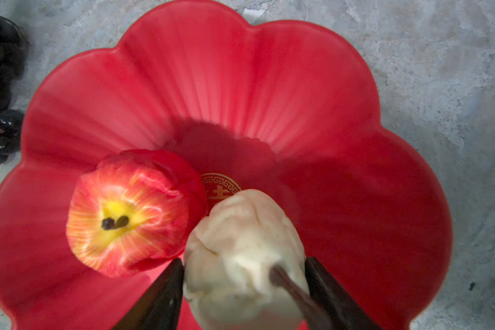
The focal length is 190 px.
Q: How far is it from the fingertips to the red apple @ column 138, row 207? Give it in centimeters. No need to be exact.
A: 6 cm
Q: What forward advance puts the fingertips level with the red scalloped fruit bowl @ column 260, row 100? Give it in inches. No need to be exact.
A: 3 in
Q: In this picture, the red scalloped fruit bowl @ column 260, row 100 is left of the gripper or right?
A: right
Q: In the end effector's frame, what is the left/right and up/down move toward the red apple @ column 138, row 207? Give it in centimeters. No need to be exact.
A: left by 5 cm, then up by 3 cm
